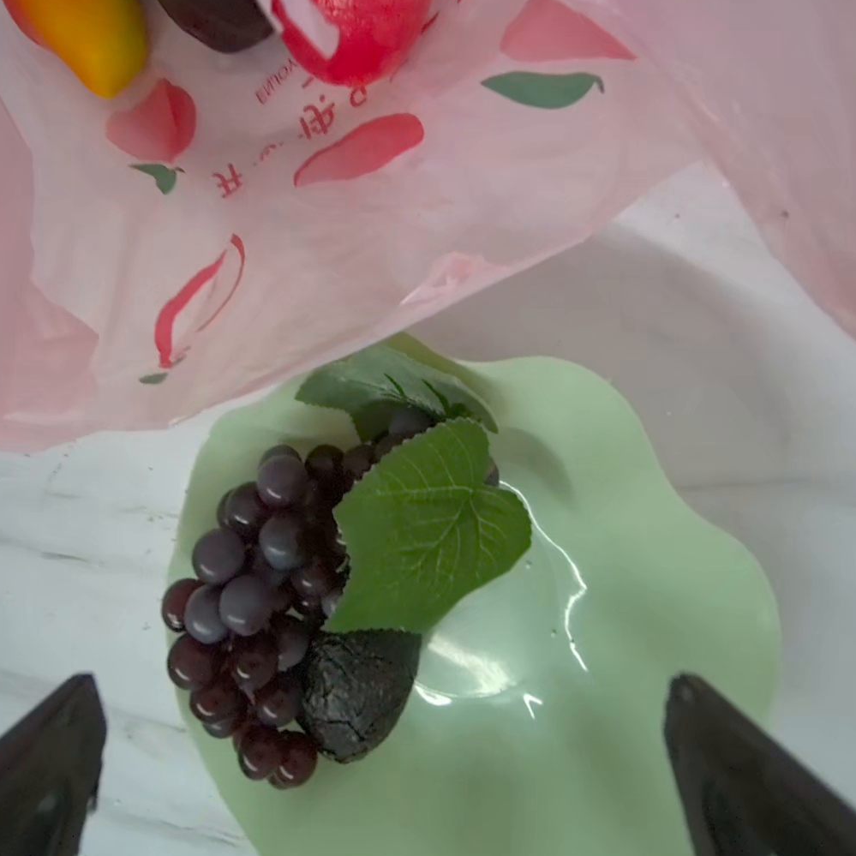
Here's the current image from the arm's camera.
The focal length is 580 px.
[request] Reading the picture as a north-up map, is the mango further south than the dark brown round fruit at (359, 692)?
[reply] No.
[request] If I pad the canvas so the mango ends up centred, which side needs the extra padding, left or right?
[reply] Left.
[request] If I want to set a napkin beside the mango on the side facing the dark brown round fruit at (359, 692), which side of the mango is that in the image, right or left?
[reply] Right.
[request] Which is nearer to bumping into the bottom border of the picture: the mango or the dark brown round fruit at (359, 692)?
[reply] The dark brown round fruit.
